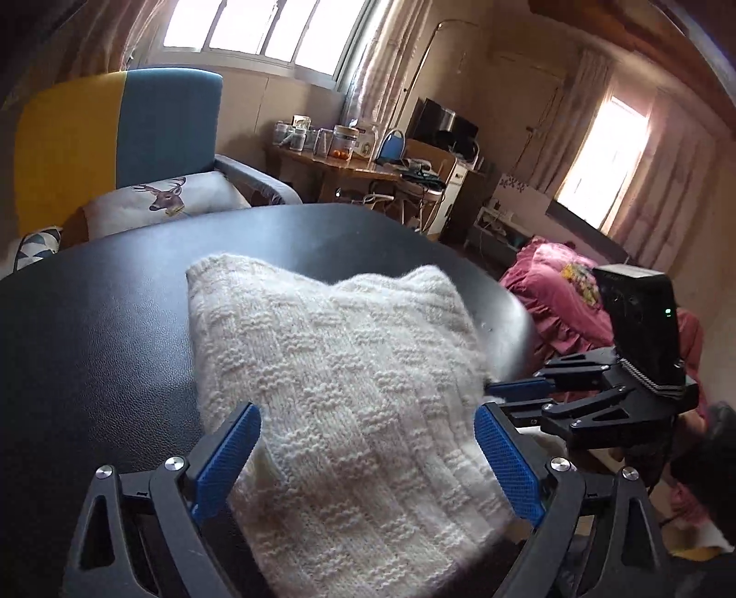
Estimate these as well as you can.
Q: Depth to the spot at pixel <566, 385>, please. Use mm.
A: around 198 millimeters
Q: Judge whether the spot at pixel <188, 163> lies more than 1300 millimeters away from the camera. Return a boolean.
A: false
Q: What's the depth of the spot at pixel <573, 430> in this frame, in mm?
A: around 136 millimeters
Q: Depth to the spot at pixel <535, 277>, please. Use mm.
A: around 784 millimeters
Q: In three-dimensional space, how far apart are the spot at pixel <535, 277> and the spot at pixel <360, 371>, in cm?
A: around 84.8 centimeters
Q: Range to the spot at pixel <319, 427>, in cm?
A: around 12.6 centimeters
